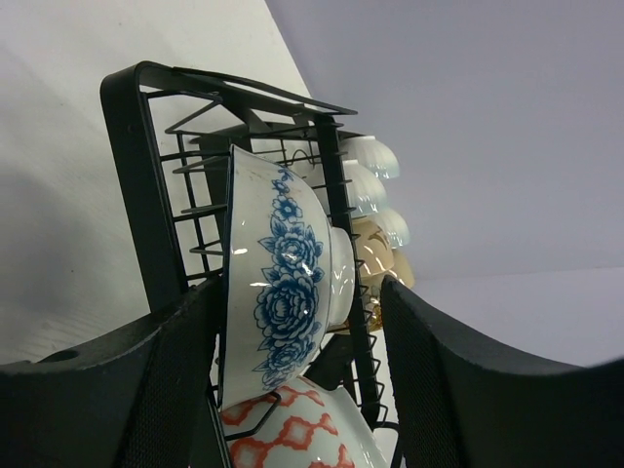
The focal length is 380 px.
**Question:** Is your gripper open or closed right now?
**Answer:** Your gripper is open, with its two dark fingers spread apart.

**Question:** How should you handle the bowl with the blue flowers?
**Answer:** Grip it gently but firmly by the rim and lift it clear of the rack without knocking it against the bars or other dishes.

**Question:** depth from camera for the red-patterned bowl seen at (302,434)
[cm]
**Answer:** ~16.1 centimeters

**Question:** please estimate depth for the blue-flowered bowl seen at (283,283)
[cm]
**Answer:** ~13.4 centimeters

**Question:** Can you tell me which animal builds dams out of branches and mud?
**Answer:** The beaver.

**Question:** Looking at this photo, what's the depth of the spot at pixel (204,433) in cm?
**Answer:** ~15.0 centimeters

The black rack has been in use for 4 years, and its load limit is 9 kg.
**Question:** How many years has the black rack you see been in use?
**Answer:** The rack has been in use for 4 years.

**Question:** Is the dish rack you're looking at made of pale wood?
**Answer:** No, the rack is black and looks like it is made of metal wire and bars.

